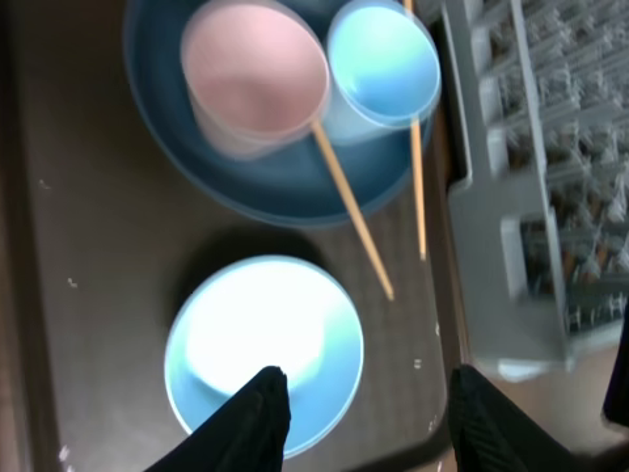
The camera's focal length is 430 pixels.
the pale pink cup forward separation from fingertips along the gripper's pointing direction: 0.177 metres.
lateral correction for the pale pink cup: Left.
